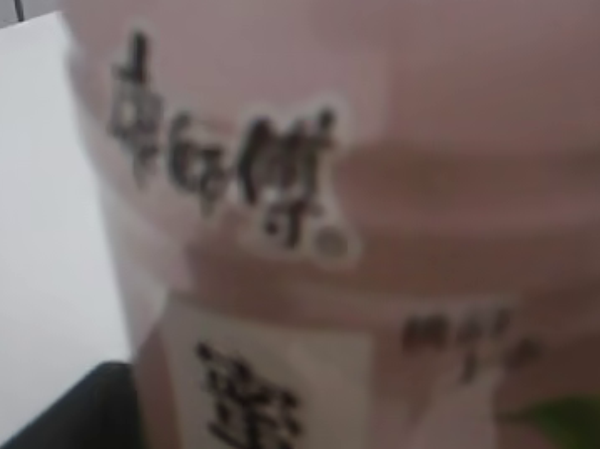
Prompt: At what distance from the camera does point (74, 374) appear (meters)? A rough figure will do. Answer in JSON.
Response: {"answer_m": 0.23}

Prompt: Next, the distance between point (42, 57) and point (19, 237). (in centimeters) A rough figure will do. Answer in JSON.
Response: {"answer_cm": 13}

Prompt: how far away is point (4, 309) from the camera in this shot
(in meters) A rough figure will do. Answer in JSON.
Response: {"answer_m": 0.25}

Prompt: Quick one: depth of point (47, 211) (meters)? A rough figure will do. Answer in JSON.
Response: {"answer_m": 0.29}

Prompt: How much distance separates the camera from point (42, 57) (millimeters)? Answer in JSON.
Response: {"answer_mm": 374}

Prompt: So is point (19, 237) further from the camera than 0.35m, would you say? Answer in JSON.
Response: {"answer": false}

